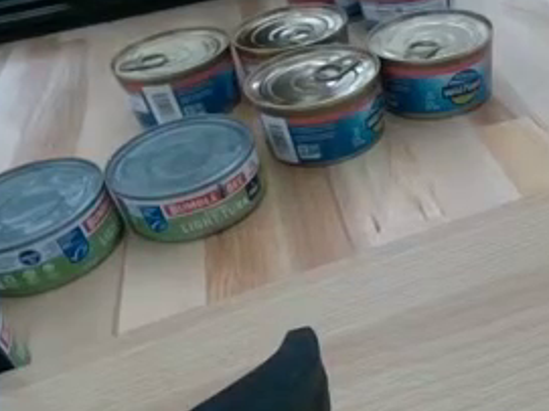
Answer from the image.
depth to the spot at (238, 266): 35.5 cm
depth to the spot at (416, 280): 23.4 cm
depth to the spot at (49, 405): 23.7 cm
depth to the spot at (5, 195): 40.4 cm
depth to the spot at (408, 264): 24.3 cm
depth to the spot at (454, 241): 24.7 cm
